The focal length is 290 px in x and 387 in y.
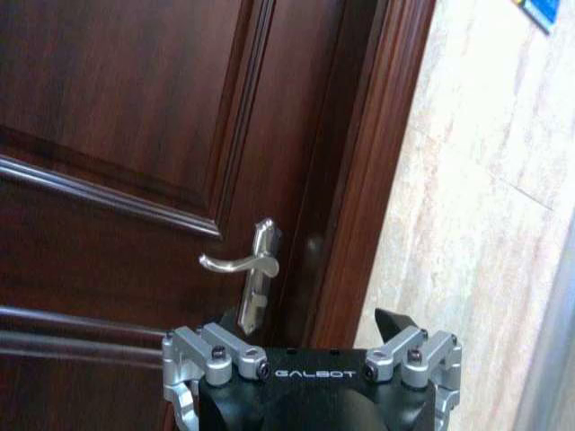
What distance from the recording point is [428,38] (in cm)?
39.1

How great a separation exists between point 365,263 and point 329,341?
0.093 m

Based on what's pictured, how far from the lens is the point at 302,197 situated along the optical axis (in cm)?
47.6

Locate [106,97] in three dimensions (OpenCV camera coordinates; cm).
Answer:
(-23.2, -11.4, 36.7)

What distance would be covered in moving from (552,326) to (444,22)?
0.517 metres

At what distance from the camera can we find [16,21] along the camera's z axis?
33.0 centimetres

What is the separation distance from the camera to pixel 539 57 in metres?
0.507

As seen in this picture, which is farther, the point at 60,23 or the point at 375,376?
the point at 60,23

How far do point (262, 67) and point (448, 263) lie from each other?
0.380 metres

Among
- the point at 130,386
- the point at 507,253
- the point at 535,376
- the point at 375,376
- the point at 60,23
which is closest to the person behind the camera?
the point at 375,376

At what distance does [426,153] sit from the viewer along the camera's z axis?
1.444 ft

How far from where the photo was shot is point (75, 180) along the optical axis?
0.364 meters

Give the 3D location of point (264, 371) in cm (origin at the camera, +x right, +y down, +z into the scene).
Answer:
(-1.1, 4.8, 12.2)

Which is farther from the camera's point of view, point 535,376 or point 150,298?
point 535,376

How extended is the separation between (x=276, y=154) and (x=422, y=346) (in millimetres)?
351

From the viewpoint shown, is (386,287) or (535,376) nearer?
(386,287)

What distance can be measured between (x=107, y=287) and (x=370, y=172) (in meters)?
0.370

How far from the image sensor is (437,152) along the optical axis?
0.448 meters

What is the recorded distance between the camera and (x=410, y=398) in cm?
11.3

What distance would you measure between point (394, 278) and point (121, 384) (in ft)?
1.356

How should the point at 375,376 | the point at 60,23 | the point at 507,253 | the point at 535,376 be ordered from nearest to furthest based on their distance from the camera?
the point at 375,376 → the point at 60,23 → the point at 507,253 → the point at 535,376

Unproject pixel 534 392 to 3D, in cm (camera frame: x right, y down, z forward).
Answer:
(49.7, 26.8, 59.4)

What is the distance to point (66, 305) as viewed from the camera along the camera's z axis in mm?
375
